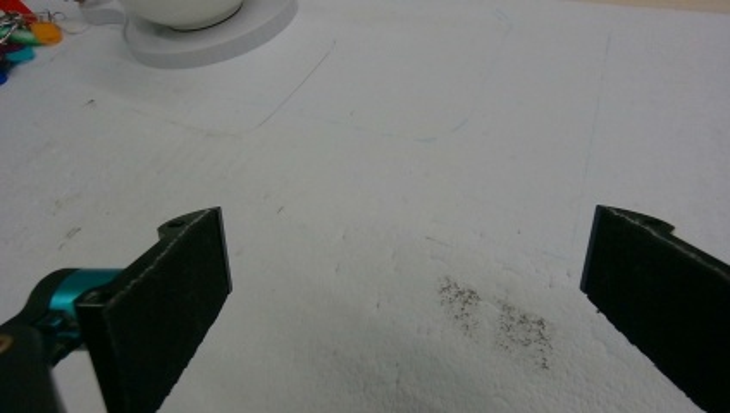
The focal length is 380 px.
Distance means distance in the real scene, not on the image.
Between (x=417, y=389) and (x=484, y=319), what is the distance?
0.137ft

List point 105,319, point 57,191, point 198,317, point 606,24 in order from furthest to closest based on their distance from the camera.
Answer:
point 606,24 → point 57,191 → point 198,317 → point 105,319

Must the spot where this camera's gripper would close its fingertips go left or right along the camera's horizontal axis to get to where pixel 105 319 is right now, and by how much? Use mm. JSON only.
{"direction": "left", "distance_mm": 47}

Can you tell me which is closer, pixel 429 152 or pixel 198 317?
pixel 198 317

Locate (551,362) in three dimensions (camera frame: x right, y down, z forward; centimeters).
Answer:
(7.5, 6.3, 14.9)

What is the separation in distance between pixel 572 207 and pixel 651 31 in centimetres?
18.3

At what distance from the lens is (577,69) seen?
256mm

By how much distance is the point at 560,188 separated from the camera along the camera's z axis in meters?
0.200

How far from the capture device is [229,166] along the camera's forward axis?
0.790ft

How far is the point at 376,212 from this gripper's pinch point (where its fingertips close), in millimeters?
92

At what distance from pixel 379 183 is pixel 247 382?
0.121 meters

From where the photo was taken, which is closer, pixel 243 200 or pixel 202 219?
pixel 202 219

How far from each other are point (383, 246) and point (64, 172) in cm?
23.2

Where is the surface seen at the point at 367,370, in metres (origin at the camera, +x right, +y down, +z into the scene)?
(0.001, 0.069, 0.156)

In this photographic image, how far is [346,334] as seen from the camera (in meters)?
0.166

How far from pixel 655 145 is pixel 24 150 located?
425mm

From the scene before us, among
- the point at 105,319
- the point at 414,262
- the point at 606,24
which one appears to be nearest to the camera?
the point at 105,319

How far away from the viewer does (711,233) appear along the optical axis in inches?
6.89

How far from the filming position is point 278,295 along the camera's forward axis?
7.15 inches

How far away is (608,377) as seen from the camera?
0.472 ft

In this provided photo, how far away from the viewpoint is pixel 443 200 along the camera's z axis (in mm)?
204

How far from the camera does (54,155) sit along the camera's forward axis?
0.887 feet

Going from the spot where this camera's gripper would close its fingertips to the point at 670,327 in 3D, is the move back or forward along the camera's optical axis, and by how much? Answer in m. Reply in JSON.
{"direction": "back", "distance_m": 0.041}

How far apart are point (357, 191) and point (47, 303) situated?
159 mm

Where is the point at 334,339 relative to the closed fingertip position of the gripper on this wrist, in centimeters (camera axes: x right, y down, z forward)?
(-2.2, 5.3, 5.3)

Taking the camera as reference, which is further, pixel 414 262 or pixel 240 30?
pixel 240 30

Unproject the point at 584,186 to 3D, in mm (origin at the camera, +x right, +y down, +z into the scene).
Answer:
(117, -10, 199)
